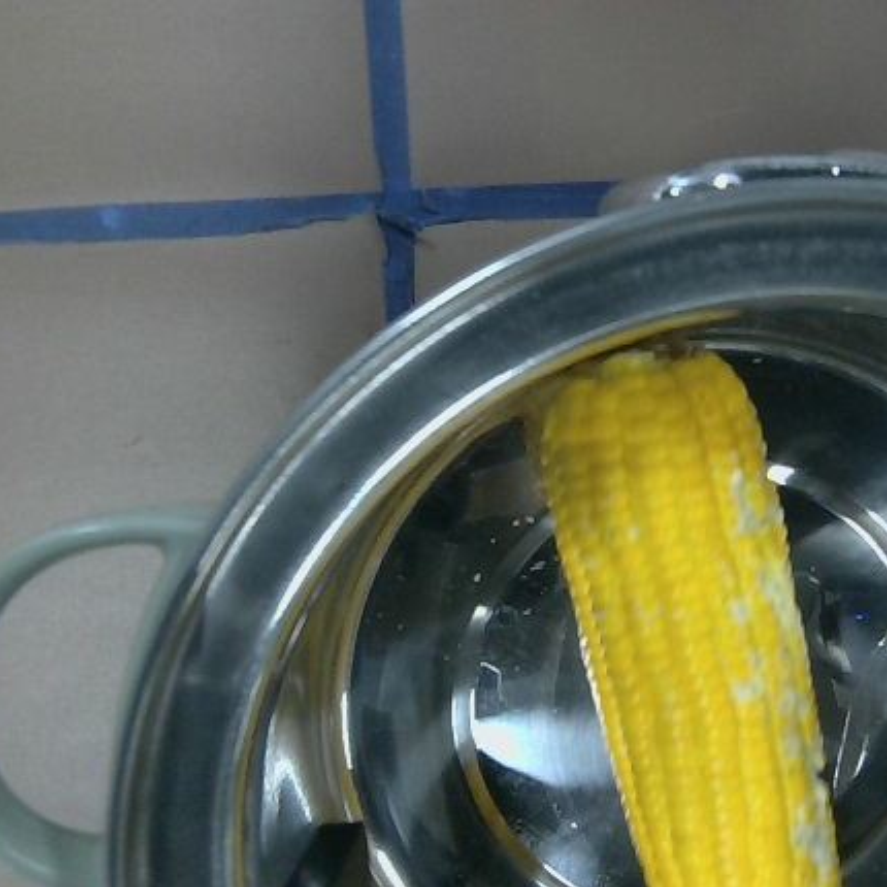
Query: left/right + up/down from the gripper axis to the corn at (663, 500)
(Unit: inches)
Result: 0.2 to the right, then 2.1 up
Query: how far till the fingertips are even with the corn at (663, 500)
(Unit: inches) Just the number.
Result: 1.8
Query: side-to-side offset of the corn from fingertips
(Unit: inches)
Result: 0.2 to the right
